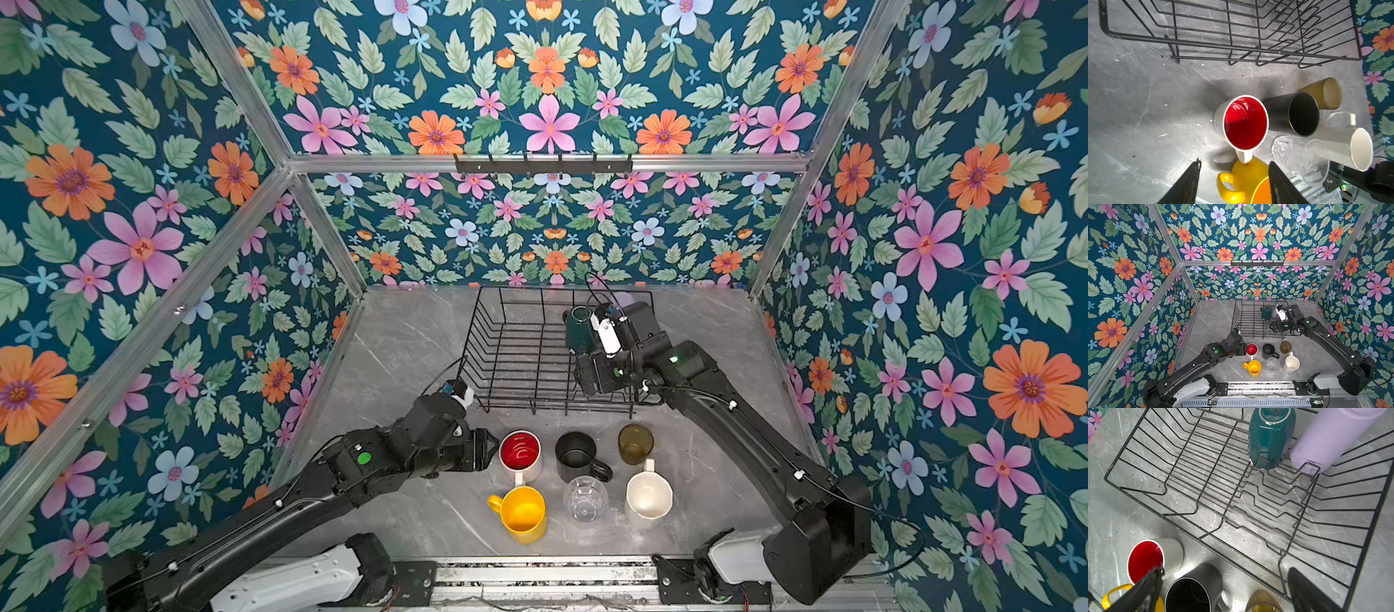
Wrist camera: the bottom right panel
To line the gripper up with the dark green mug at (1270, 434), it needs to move 3.1 inches to the right.
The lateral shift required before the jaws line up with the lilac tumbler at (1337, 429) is 6.5 inches to the right.
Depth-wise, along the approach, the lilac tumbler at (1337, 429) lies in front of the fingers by 5.6 inches.
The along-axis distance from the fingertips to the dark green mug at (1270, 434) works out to 6.5 inches.
